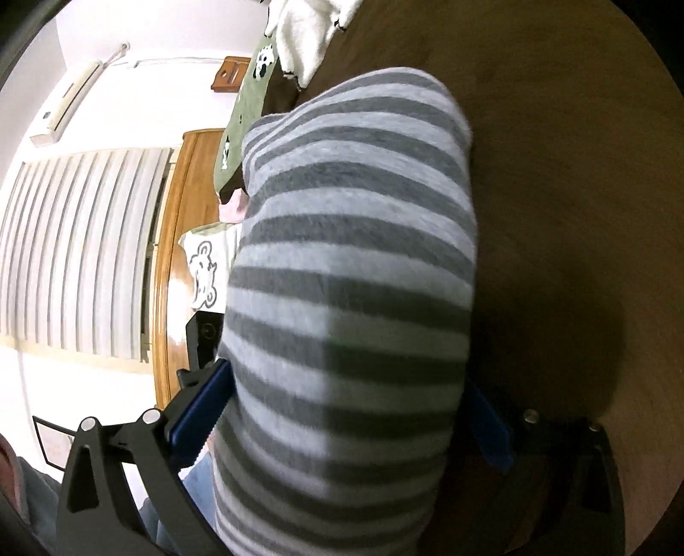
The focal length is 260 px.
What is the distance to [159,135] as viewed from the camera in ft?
3.673

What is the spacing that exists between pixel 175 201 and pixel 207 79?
1.149 m

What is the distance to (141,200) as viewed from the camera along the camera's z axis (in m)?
1.044

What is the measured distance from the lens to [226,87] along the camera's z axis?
1.308 m

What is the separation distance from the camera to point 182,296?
1011mm

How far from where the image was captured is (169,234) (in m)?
1.030

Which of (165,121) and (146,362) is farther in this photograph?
(165,121)

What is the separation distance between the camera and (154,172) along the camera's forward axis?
108.6 centimetres

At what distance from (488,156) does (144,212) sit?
147.9cm

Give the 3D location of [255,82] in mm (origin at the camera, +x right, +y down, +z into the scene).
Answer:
(-217, -518, 497)

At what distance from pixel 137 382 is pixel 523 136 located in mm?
1451

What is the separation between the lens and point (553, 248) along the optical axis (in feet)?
0.235

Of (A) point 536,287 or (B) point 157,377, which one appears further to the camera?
(B) point 157,377

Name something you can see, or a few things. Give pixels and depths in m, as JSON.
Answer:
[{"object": "green panda-print pillow", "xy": [248, 111], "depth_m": 0.598}]

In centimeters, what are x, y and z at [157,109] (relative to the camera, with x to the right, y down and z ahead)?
(-121.8, -116.8, 112.5)

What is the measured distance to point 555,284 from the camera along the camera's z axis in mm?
71

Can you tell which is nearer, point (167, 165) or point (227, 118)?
point (167, 165)

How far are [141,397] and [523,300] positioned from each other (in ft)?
4.676
